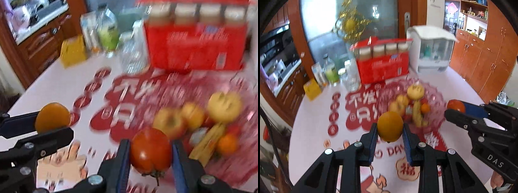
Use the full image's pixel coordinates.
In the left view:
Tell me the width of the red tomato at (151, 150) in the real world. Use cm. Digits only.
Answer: 2.6
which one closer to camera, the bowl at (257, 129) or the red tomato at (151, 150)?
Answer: red tomato
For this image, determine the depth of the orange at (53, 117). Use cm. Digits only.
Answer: 14.4
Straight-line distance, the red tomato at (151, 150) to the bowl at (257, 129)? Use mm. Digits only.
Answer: 302
